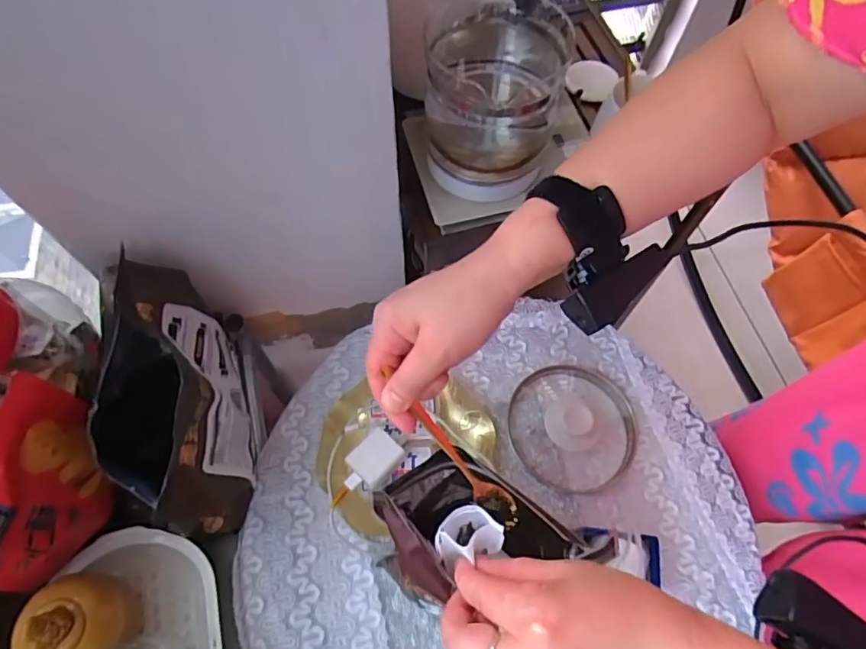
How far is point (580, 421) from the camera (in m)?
0.606
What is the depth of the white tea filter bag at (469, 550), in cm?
33.5
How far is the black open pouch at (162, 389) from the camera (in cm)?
57.0
